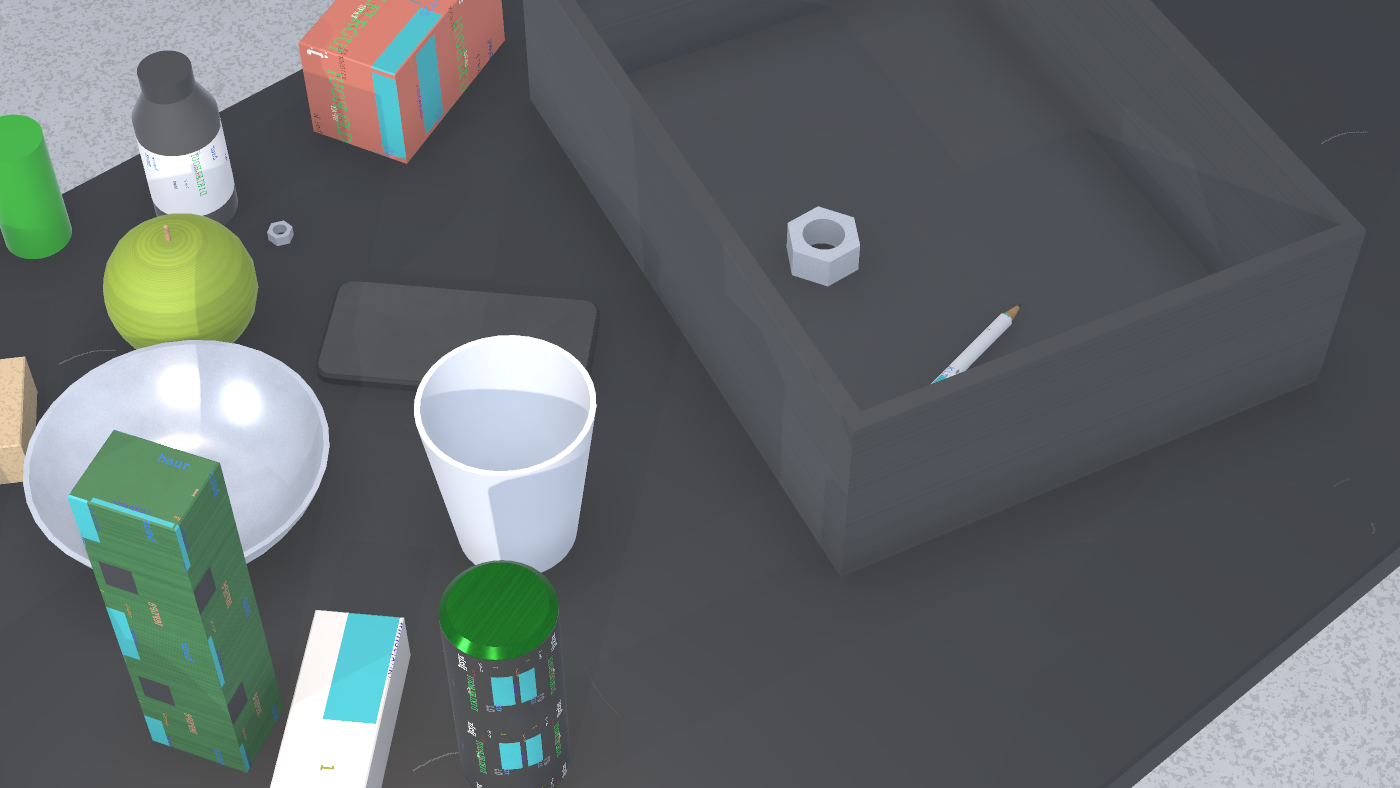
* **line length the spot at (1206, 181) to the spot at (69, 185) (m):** 1.64
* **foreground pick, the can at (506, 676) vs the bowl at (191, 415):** can
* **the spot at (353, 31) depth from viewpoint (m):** 1.33
